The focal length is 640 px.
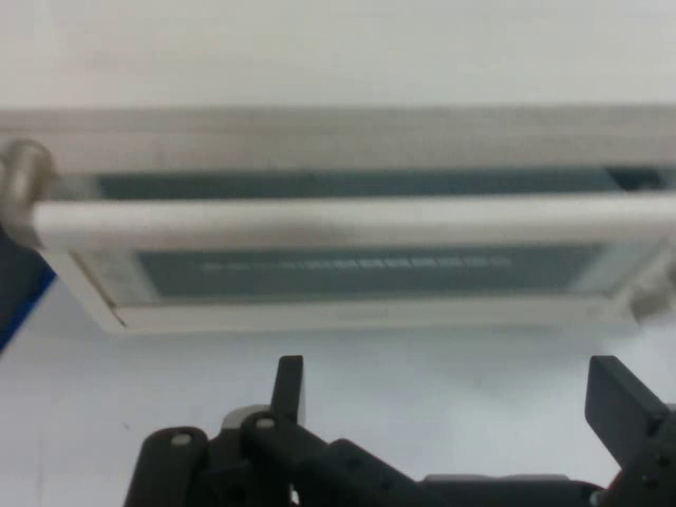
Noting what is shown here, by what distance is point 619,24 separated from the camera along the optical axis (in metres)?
0.321

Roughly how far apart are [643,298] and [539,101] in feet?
0.676

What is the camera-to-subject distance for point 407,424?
0.483 meters

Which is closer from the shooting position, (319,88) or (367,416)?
(319,88)

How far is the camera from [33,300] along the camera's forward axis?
1.936 feet

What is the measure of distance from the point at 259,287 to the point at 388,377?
0.449 feet

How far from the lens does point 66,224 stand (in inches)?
10.91

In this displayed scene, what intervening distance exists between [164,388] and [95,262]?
0.161 m

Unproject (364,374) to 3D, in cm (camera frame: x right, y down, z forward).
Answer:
(2.1, 9.5, 49.9)

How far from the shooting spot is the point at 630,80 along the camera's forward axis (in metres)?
0.306

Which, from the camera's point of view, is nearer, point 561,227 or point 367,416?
point 561,227

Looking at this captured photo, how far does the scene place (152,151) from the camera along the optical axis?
310 mm

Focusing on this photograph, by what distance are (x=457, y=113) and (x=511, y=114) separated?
0.084ft

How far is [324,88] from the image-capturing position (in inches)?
11.64

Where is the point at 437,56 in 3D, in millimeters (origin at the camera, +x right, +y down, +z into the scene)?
(47, -94, 306)

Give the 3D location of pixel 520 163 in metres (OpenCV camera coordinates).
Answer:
(0.093, -0.046, 0.328)

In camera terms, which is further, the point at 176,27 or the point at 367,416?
the point at 367,416

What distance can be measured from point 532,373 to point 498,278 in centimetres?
12.2

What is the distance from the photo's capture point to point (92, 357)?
550 mm

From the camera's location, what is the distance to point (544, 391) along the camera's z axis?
1.624 feet

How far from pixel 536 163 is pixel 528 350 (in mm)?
225
